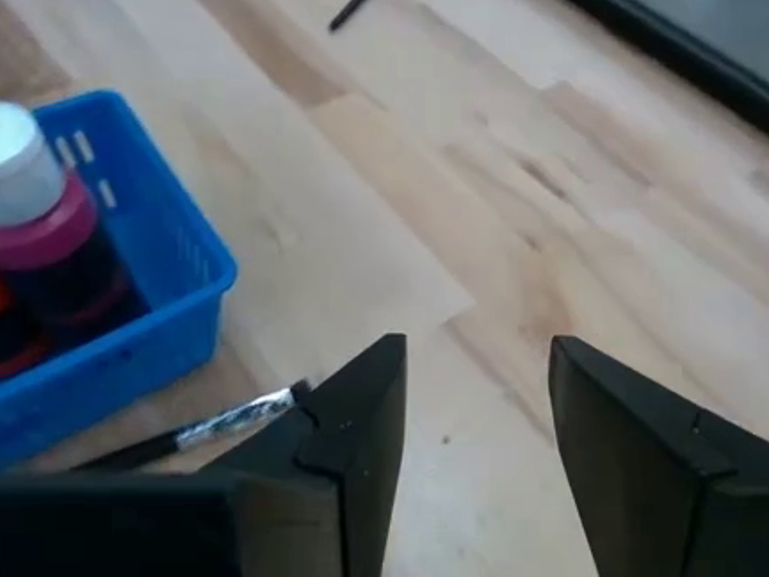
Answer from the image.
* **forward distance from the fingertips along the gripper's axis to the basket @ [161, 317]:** 6.0 cm
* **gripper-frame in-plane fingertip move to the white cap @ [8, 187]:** left: 12.1 cm; up: 2.1 cm
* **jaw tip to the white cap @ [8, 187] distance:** 13.3 cm
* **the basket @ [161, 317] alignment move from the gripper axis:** left: 9.0 cm; down: 2.1 cm
